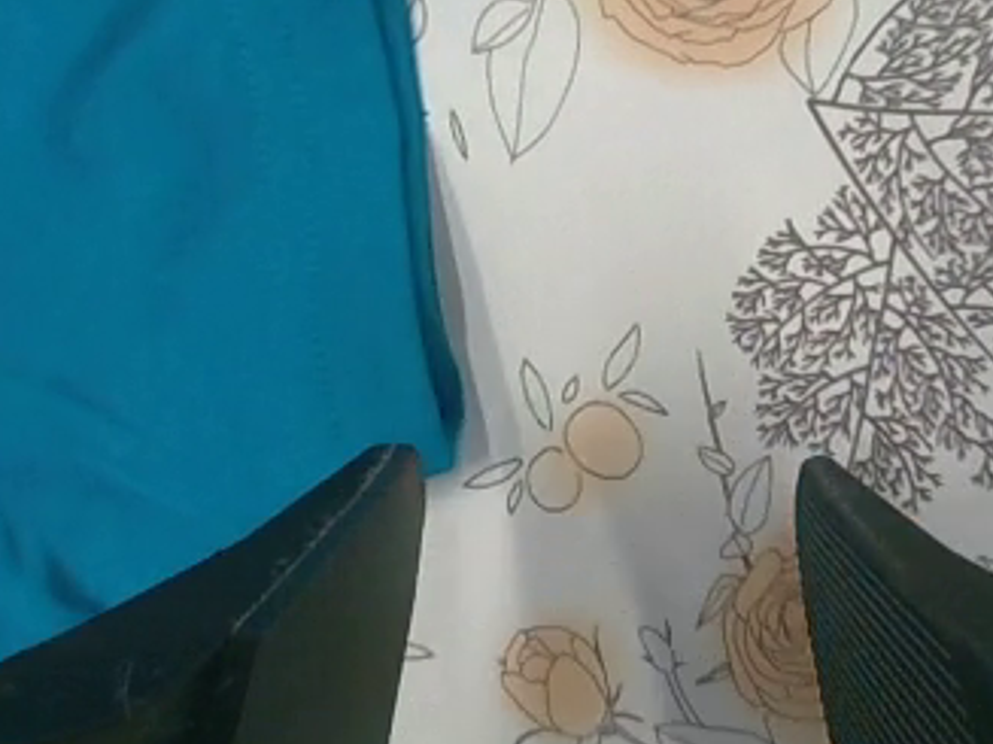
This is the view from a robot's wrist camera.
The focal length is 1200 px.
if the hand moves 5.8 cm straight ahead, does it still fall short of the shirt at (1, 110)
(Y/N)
Y

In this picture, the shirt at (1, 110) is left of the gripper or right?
left

